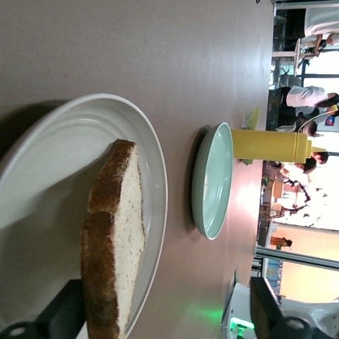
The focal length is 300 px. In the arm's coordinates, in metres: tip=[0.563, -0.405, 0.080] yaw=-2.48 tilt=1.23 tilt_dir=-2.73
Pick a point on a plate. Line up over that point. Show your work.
Plate: at (38, 216)
Where the gripper would land: (130, 276)
Gap right in the picture ~ -0.004 m
Gap up in the picture ~ 0.032 m
Picture right, in the arm's axes = (cos(yaw), sin(yaw)) = (cos(-2.48), sin(-2.48)) = (-0.789, -0.614)
Picture up, in the arm's axes = (-sin(yaw), cos(yaw)) = (0.614, -0.789)
Move = gap right * picture right + gap up * picture up = -0.004 * (-0.789, -0.614) + 0.032 * (0.614, -0.789) = (0.023, -0.023) m
Goal = tip + move = (0.563, -0.405) + (0.023, -0.023) = (0.586, -0.428) m
Distance to move = sqrt(0.023**2 + (-0.023)**2) = 0.033 m
Lined up to begin with (within 0.02 m)? 0.033 >= 0.02, so no
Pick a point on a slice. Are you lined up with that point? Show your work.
Slice: at (111, 246)
Where the gripper would land: (130, 276)
Gap right in the picture ~ -0.024 m
Gap up in the picture ~ 0.036 m
Picture right, in the arm's axes = (cos(yaw), sin(yaw)) = (cos(-2.48), sin(-2.48)) = (-0.789, -0.614)
Picture up, in the arm's axes = (-sin(yaw), cos(yaw)) = (0.614, -0.789)
Move = gap right * picture right + gap up * picture up = -0.024 * (-0.789, -0.614) + 0.036 * (0.614, -0.789) = (0.041, -0.014) m
Goal = tip + move = (0.563, -0.405) + (0.041, -0.014) = (0.604, -0.419) m
Distance to move = sqrt(0.041**2 + (-0.014)**2) = 0.043 m
Lined up (within 0.02 m)? 0.043 >= 0.02, so no
